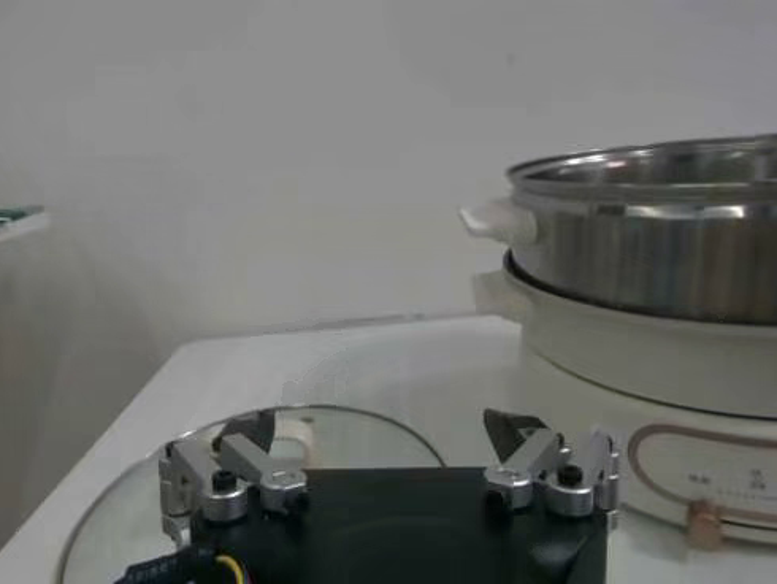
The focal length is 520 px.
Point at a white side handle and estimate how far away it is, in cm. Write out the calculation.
Pixel: (498, 219)
Endpoints: (463, 222), (536, 222)
Size in the image = 536 - 463 = 73 px
Actual size ~ 5.0 cm
Distance = focal length * actual size / size in the image = 520 * 5.0 / 73 = 35.6 cm
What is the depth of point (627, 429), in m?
0.322
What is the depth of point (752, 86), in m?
0.617
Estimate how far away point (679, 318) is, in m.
0.280
